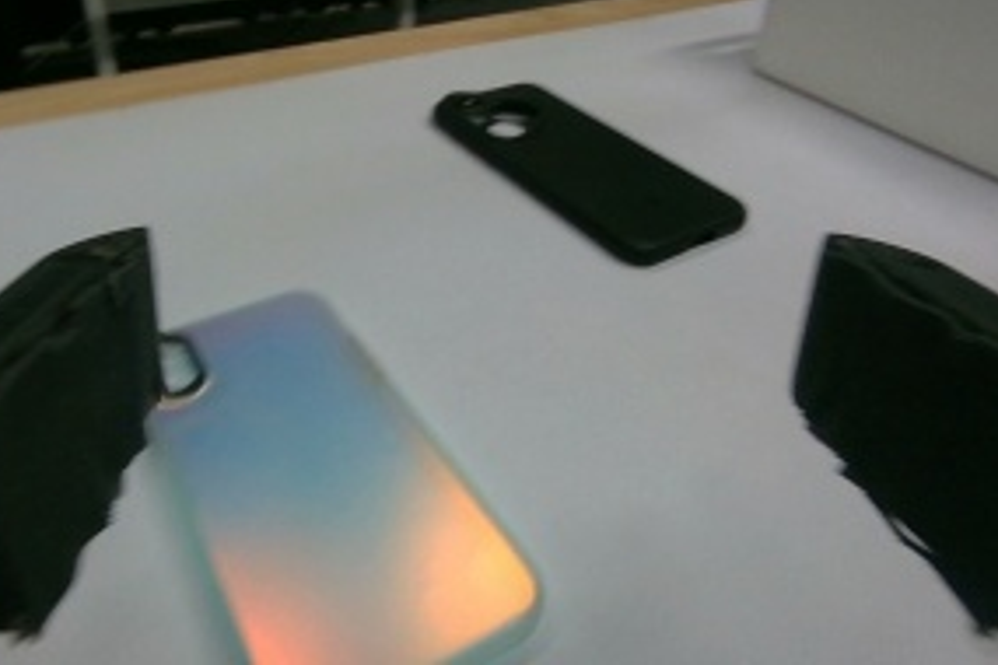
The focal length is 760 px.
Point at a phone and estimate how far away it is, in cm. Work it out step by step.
Pixel: (369, 568)
Opposite edges: (204, 554), (438, 451)
Size in pixels = √((438 - 204)² + (554 - 451)²) = 256 px
Real size ≈ 7.4 cm
Distance from the camera = focal length × real size / size in pixels = 760 × 7.4 / 256 = 22.0 cm
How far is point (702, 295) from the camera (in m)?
0.306
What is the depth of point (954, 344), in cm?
7.1
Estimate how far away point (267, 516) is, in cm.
21.3
